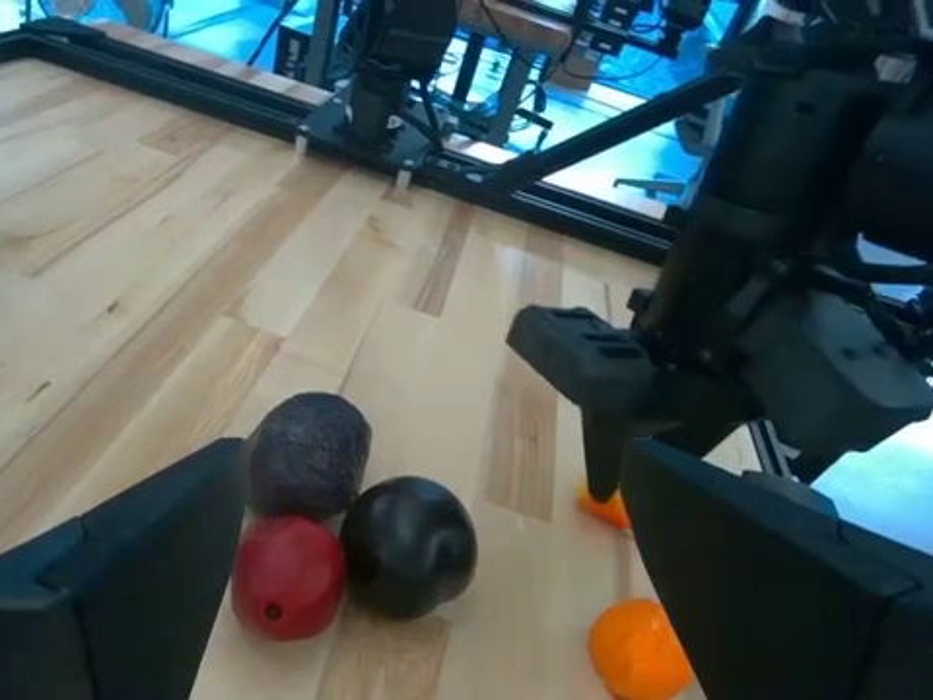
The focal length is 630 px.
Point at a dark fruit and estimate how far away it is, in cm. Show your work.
Pixel: (409, 533)
Edge pixels: (398, 479), (421, 615)
Apparent size = √((421 − 398)² + (615 − 479)²) = 138 px
True size ≈ 5.5 cm
Distance = focal length × true size / apparent size = 630 × 5.5 / 138 = 25.1 cm
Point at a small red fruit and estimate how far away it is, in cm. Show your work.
Pixel: (292, 560)
Edge pixels: (277, 638), (301, 518)
Apparent size = √((301 − 277)² + (638 − 518)²) = 122 px
True size ≈ 4.3 cm
Distance = focal length × true size / apparent size = 630 × 4.3 / 122 = 22.2 cm
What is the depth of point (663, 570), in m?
0.093
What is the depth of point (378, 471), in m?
0.336
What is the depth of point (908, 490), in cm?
210.1
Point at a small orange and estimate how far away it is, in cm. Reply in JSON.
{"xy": [638, 654], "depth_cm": 26.0}
